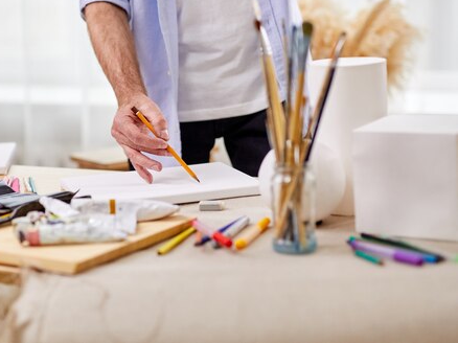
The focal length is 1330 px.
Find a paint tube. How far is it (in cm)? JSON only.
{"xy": [70, 230], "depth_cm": 189.1}
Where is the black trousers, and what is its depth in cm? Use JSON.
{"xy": [234, 140], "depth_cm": 271.2}
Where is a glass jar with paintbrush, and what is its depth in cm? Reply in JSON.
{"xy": [293, 136], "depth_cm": 183.5}
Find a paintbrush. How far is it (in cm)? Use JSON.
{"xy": [271, 83], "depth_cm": 183.8}
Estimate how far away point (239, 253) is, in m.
1.878
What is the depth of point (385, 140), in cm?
190.7
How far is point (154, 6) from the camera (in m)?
2.704
